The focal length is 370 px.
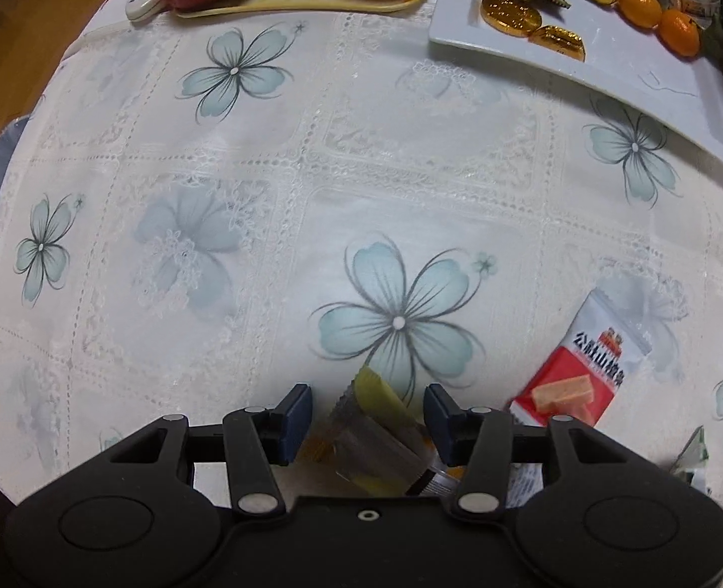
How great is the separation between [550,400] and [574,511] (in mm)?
112

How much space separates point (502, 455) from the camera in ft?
0.24

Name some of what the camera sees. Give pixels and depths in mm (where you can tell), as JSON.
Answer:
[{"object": "flowered tablecloth", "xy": [266, 180], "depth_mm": 183}, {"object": "red-and-white hawthorn-strip packet", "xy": [580, 365], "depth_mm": 152}, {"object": "clear-and-yellow wrapped snack", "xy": [377, 426]}]

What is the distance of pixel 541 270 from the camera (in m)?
0.17

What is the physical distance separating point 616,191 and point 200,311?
235mm

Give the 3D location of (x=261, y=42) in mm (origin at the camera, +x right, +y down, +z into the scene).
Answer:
(-65, -163, 195)

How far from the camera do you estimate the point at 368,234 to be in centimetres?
17.6

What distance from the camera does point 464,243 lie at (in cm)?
17.3

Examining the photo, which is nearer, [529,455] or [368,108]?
[529,455]

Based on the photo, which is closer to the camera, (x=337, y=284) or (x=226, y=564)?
(x=226, y=564)

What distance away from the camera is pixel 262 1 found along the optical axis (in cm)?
19.9

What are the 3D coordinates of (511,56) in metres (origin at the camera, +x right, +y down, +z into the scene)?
(0.081, -0.132, 0.164)

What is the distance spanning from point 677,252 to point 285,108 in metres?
0.24

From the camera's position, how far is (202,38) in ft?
0.66

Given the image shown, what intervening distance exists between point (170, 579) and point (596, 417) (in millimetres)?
178

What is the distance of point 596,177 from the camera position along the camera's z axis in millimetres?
172

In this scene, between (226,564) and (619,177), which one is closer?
(226,564)

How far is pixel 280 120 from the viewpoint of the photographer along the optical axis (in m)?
0.19
